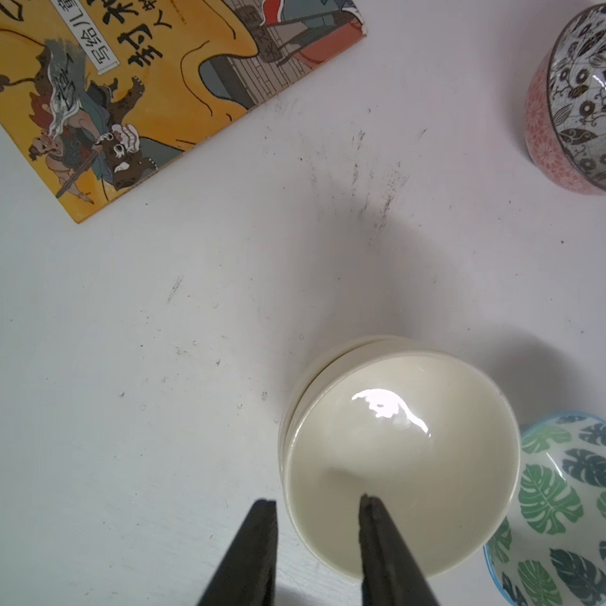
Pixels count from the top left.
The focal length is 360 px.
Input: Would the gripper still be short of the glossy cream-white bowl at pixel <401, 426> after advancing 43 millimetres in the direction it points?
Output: Yes
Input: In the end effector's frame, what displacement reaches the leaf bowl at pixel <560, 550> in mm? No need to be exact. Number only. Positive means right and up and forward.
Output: 172, -168, 93
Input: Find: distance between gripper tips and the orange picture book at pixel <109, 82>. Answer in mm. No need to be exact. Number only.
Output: 249
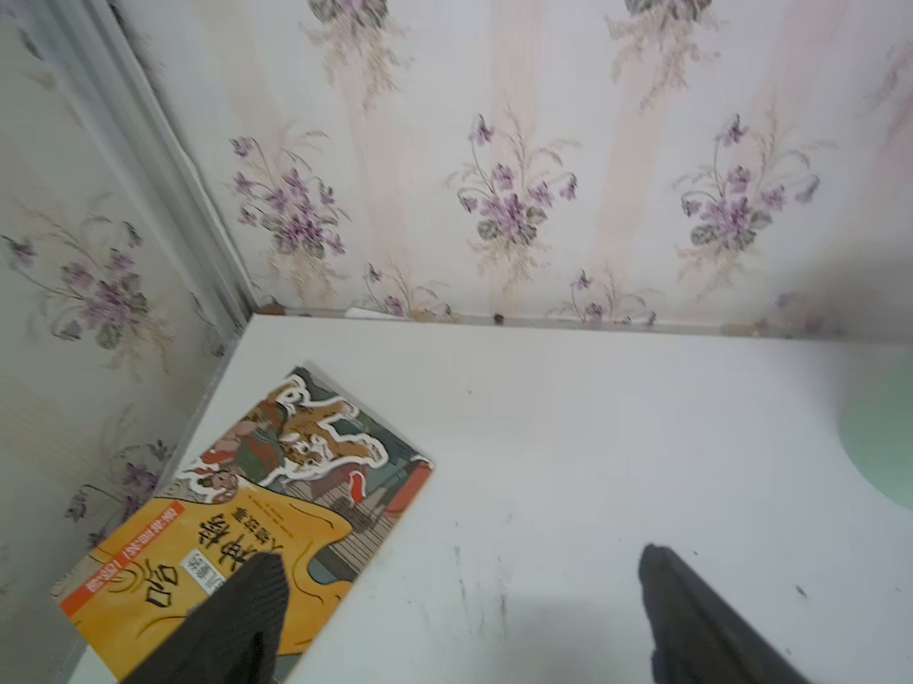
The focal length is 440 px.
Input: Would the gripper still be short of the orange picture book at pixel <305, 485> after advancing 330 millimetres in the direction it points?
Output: No
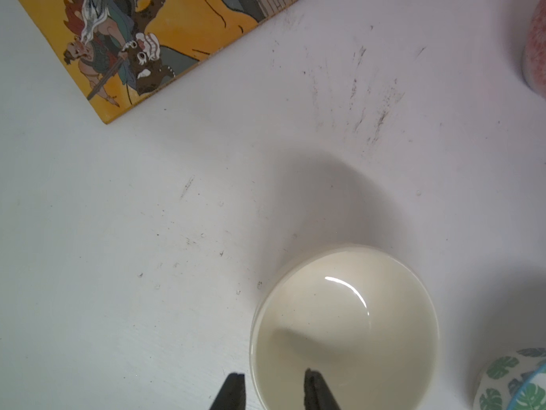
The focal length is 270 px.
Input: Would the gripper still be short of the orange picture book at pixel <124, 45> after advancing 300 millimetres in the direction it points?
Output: No
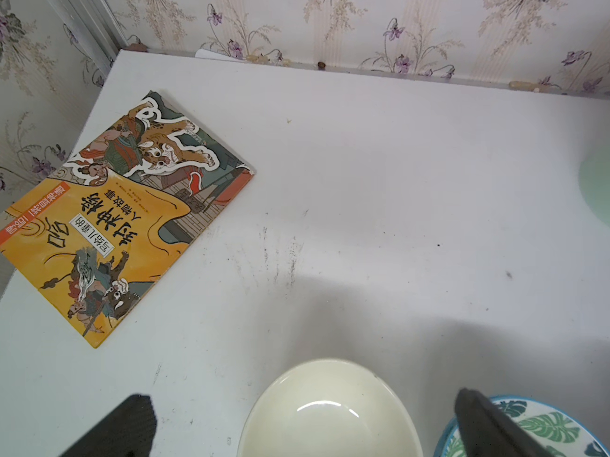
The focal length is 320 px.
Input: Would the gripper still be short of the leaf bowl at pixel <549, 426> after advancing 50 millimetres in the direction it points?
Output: Yes
